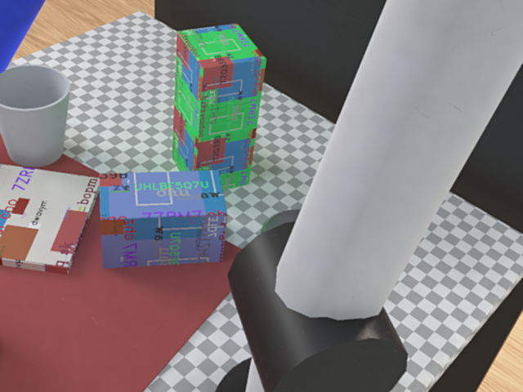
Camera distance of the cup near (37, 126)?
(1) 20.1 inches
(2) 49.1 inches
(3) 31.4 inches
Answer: 3
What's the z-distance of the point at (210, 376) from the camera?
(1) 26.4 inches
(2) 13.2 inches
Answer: 1
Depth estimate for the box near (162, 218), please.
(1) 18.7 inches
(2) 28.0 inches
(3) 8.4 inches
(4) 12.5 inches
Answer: 2
